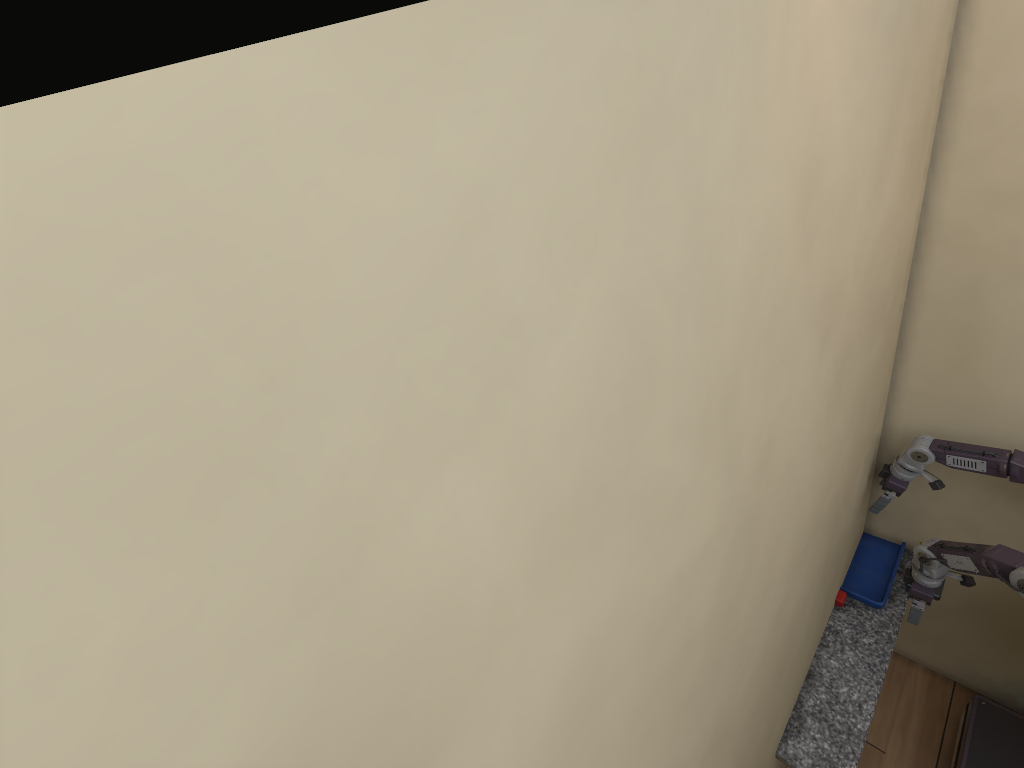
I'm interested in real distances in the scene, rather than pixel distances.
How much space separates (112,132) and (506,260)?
5.77 inches

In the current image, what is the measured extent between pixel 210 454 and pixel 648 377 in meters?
0.284

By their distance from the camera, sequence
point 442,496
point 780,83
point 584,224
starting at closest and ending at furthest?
point 442,496 → point 584,224 → point 780,83

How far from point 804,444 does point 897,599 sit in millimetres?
1312

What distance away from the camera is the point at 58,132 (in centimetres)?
11.3

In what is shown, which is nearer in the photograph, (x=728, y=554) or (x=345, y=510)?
(x=345, y=510)

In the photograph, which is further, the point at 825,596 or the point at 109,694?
the point at 825,596

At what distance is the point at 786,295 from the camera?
525mm

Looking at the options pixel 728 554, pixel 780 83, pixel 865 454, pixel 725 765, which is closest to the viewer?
pixel 780 83

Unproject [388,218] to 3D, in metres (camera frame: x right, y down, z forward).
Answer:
(-0.049, -0.065, 0.177)

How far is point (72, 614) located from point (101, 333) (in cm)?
8.6

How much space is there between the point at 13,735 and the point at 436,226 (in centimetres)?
21.4

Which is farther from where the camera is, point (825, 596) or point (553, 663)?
point (825, 596)

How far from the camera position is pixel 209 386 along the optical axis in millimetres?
148

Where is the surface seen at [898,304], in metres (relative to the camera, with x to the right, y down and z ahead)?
(0.975, -0.200, 1.131)

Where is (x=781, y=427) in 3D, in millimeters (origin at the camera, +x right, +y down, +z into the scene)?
(379, 61, 630)

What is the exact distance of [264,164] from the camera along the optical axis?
0.476ft

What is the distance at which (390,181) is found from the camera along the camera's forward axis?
0.174 m

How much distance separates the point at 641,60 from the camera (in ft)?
0.856

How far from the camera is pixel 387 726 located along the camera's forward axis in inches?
9.22

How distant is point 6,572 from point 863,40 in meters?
0.814

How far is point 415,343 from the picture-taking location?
0.647 feet

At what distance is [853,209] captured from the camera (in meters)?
0.648
